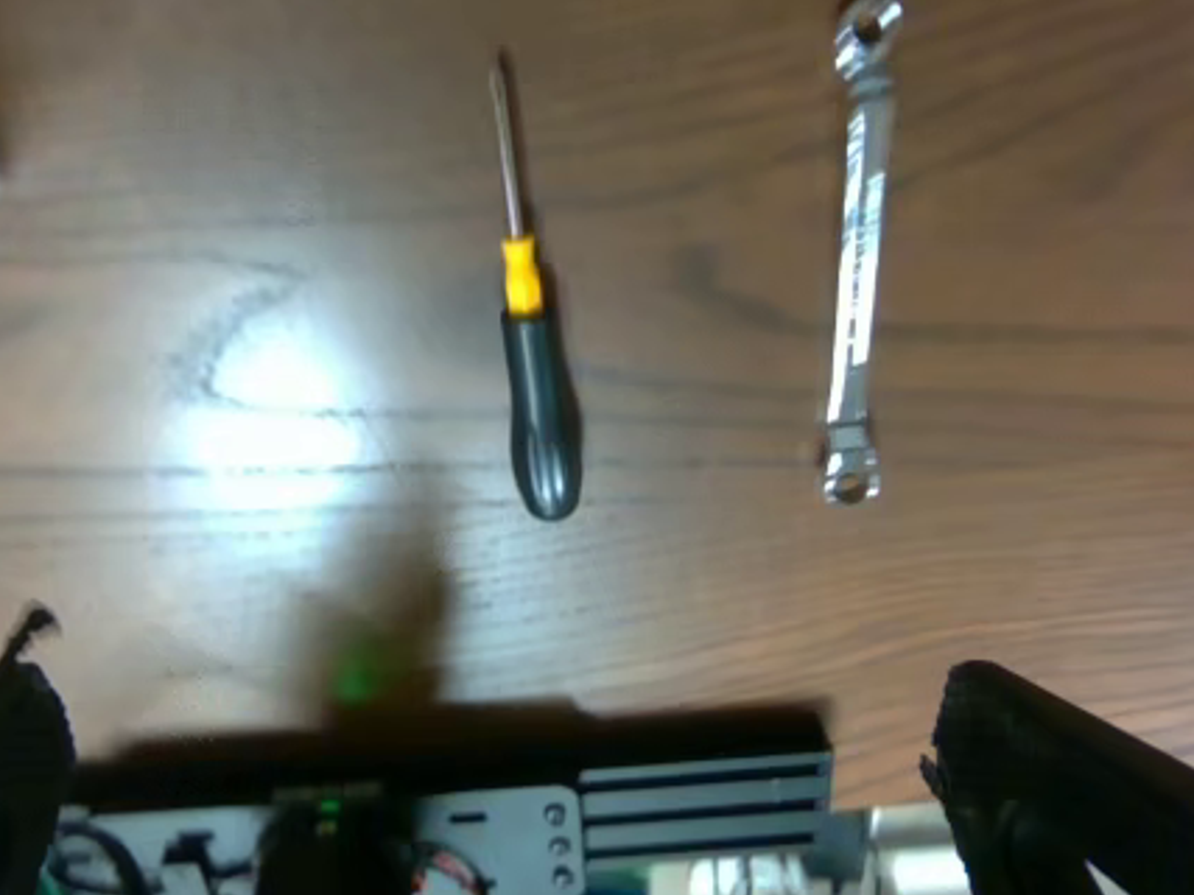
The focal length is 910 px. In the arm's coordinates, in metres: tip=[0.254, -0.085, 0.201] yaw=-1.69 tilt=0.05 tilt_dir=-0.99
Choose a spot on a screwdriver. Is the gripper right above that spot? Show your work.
Screwdriver: at (546, 420)
Where the gripper would land: (471, 259)
Offset right in the picture ≈ 0.024 m
Offset up in the picture ≈ -0.049 m
Picture right, in the arm's axes = (cos(yaw), sin(yaw)) = (cos(-1.69), sin(-1.69)) = (-0.119, -0.993)
Picture up, in the arm's axes = (-sin(yaw), cos(yaw)) = (0.993, -0.119)
Move = offset right * picture right + offset up * picture up = 0.024 * (-0.119, -0.993) + (-0.049) * (0.993, -0.119) = (-0.052, -0.018) m
Target = tip + move = (0.254, -0.085) + (-0.052, -0.018) = (0.202, -0.103) m
Distance to move = sqrt((-0.052)^2 + (-0.018)^2) = 0.055 m
Lined up (within 0.02 m)? 0.055 >= 0.02, so no
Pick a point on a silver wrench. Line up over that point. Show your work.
Silver wrench: at (876, 15)
Where the gripper would land: (471, 259)
Offset right in the picture ≈ 0.115 m
Offset up in the picture ≈ 0.072 m
Picture right, in the arm's axes = (cos(yaw), sin(yaw)) = (cos(-1.69), sin(-1.69)) = (-0.119, -0.993)
Picture up, in the arm's axes = (-sin(yaw), cos(yaw)) = (0.993, -0.119)
Move = offset right * picture right + offset up * picture up = 0.115 * (-0.119, -0.993) + 0.072 * (0.993, -0.119) = (0.058, -0.123) m
Target = tip + move = (0.254, -0.085) + (0.058, -0.123) = (0.312, -0.208) m
Distance to move = sqrt(0.058^2 + (-0.123)^2) = 0.136 m
Lined up already (within 0.02 m)? 0.136 >= 0.02, so no
